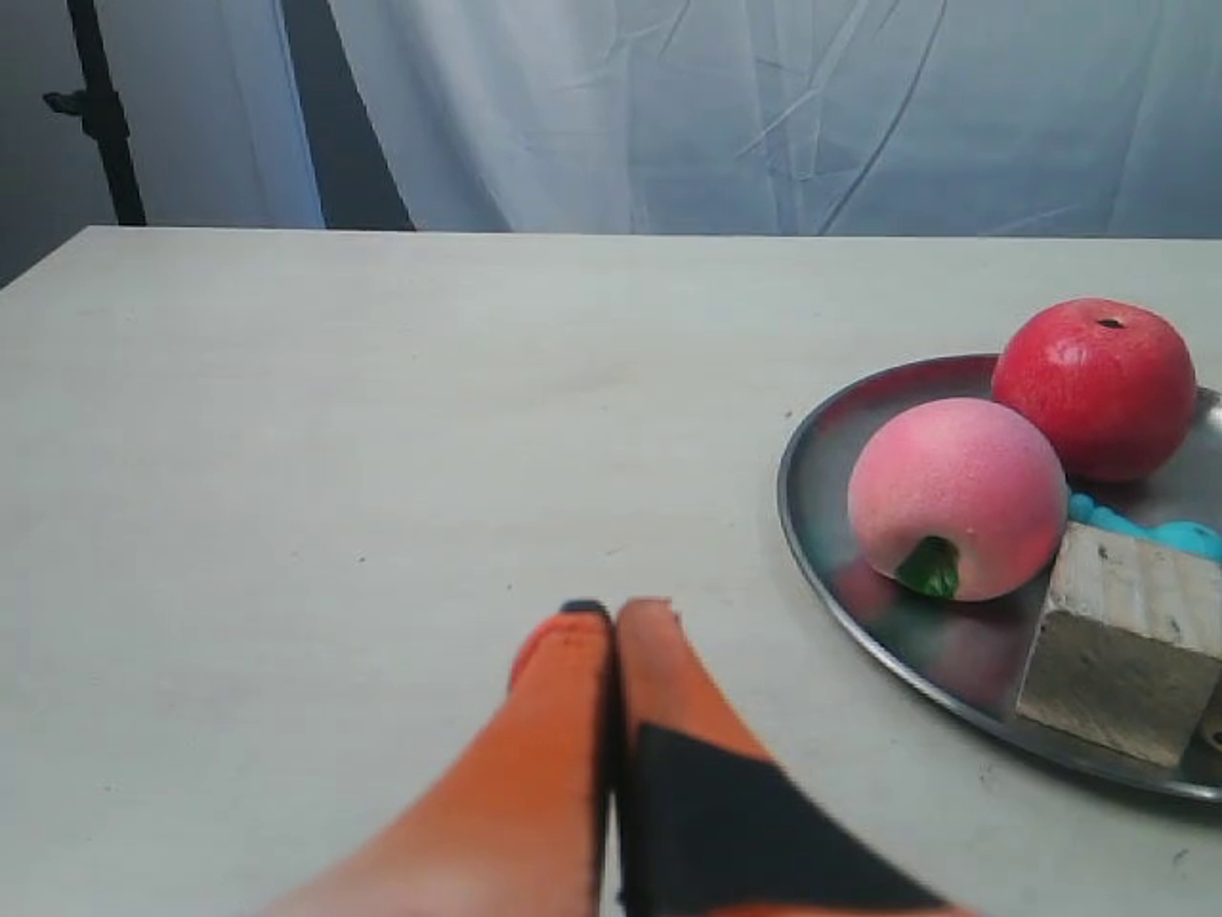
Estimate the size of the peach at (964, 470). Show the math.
Real size ~ 7.6 cm
Endpoints: (934, 594), (983, 399)
Size in pixels = sqrt((983 - 934)**2 + (594 - 399)**2) = 201 px
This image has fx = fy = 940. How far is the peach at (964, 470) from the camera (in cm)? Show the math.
Distance = focal length * real size / size in pixels = 940 * 7.6 / 201 = 35.5 cm
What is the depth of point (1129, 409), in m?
0.394
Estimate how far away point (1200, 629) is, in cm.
28.5
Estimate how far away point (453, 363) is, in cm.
53.4
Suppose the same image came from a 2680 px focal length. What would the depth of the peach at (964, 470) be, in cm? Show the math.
Distance = focal length * real size / size in pixels = 2680 * 7.6 / 201 = 101.3 cm
